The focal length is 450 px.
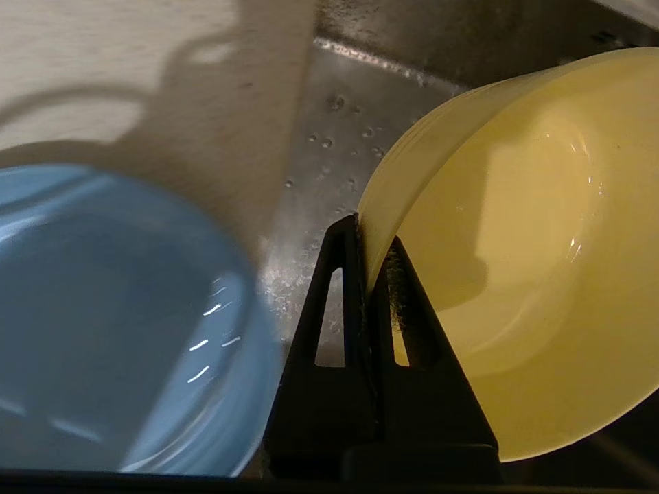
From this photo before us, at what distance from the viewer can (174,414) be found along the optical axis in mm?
251

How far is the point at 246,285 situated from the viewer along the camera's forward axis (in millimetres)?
256

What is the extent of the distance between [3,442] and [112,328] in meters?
0.078

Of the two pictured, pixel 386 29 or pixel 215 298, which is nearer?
pixel 215 298

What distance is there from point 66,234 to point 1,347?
67 mm

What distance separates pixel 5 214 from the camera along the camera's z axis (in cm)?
21.1

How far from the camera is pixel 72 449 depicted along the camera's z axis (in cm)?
23.3

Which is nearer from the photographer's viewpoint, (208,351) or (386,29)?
(208,351)

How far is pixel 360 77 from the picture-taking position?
1.565 feet

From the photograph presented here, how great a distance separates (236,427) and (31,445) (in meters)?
0.108

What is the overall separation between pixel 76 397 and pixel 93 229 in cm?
9.2

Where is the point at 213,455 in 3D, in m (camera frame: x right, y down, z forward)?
(-0.067, 0.120, 0.250)

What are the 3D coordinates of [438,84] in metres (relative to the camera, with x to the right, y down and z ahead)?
(0.123, -0.183, 0.502)

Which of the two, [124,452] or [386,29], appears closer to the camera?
[124,452]

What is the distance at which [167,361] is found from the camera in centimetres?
25.0

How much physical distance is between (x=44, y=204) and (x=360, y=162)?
1.110ft

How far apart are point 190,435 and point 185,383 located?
0.030 meters

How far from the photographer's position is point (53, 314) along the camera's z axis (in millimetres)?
229

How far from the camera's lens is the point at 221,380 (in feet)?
0.847

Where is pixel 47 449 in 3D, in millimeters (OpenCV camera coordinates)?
(-151, 108, 229)

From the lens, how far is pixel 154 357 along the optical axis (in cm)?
24.7
